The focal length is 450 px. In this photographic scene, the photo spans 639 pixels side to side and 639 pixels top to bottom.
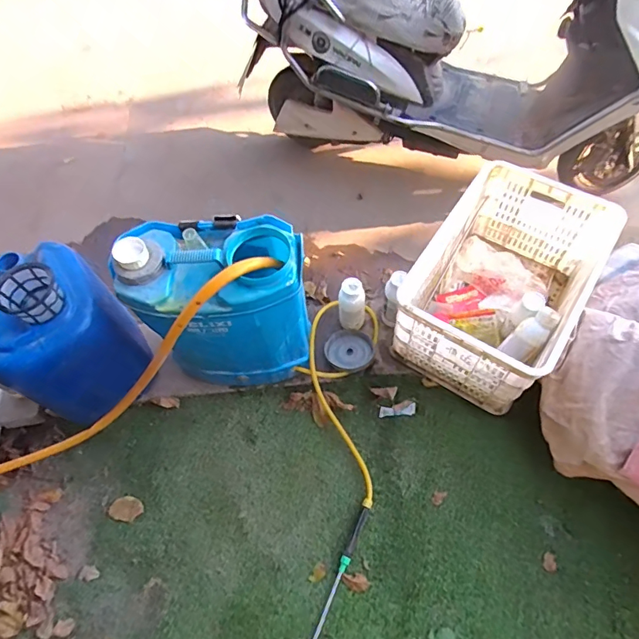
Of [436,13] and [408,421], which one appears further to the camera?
[436,13]

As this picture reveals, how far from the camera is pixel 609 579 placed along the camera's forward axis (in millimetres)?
1011

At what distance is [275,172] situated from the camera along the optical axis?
2252mm

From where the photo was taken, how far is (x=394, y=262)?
6.534 feet

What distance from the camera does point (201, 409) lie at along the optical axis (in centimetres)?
125.2

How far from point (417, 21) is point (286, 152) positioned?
0.874m

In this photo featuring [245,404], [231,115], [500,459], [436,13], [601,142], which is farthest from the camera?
[231,115]

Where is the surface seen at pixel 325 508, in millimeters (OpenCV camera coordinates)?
(15, 476, 1140)

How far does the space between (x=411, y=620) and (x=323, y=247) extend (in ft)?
4.643

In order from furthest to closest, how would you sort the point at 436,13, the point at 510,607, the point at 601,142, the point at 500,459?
the point at 601,142
the point at 436,13
the point at 500,459
the point at 510,607

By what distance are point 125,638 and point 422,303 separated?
110.8 cm

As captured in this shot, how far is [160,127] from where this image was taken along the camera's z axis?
2.590 meters

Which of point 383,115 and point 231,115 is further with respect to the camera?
point 231,115

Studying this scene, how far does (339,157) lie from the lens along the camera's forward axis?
2.268m

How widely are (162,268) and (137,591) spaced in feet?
2.656

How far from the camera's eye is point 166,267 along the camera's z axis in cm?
90.0

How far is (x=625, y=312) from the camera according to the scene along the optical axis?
109.1 cm

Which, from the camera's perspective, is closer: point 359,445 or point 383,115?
point 359,445

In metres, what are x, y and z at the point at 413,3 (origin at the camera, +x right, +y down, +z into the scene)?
(0.329, -1.109, 1.593)

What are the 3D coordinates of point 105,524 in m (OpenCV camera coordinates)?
(-0.568, 0.545, 1.202)

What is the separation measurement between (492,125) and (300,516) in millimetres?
1758

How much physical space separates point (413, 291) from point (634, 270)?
0.577 meters

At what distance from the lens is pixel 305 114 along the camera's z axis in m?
2.042
